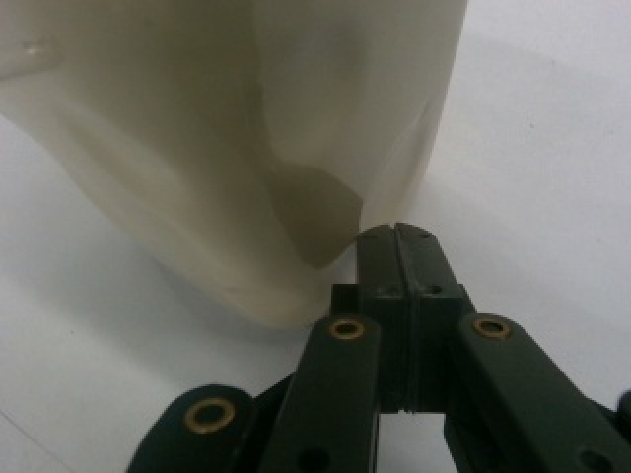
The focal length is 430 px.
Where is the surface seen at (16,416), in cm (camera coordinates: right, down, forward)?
(-8.2, 5.0, 12.6)

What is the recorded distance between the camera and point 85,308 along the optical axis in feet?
0.458

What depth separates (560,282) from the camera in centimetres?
12.8

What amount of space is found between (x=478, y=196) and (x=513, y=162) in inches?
0.82

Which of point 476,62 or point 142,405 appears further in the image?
point 476,62

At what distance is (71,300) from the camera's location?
141 mm

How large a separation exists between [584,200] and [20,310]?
18.8 cm

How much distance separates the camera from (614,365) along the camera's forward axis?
115mm

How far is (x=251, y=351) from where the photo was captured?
4.99 inches

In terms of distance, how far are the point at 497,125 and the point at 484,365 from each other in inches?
4.93

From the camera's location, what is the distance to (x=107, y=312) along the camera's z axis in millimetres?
138

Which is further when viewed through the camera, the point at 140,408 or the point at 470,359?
the point at 140,408

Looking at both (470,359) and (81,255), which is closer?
(470,359)

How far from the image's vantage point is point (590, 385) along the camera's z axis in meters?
0.113

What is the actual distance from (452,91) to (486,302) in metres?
0.089

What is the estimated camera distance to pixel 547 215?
0.139 m

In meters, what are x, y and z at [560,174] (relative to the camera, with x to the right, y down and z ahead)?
(0.088, -0.022, 0.146)

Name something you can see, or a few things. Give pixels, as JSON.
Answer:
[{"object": "cup", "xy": [235, 148]}]
